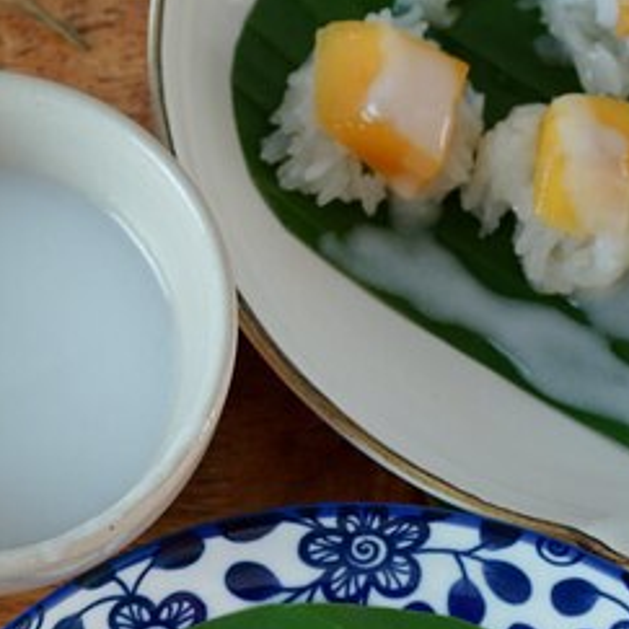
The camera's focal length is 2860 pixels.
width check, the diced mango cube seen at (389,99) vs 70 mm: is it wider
No
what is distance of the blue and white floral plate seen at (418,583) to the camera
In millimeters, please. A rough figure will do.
539 mm
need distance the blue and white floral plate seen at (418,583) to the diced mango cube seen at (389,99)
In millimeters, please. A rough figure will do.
94 mm
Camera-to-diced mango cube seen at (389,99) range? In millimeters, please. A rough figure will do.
550 mm
